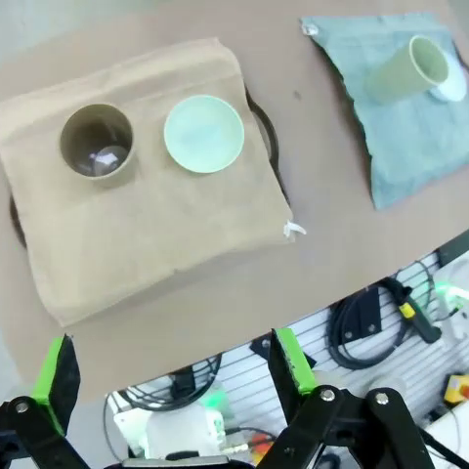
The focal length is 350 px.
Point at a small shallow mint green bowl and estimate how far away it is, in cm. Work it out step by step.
Pixel: (203, 129)
Opposite edges: (164, 133), (243, 133)
Apparent size = 243 - 164 = 79 px
Physical size ≈ 11.3 cm
Depth = focal length * physical size / apparent size = 350 * 11.3 / 79 = 50.1 cm
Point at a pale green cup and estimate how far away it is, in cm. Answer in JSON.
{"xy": [416, 68], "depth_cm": 41.3}
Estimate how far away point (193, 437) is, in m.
0.580
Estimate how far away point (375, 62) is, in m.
0.563
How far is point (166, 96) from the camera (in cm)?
51.7
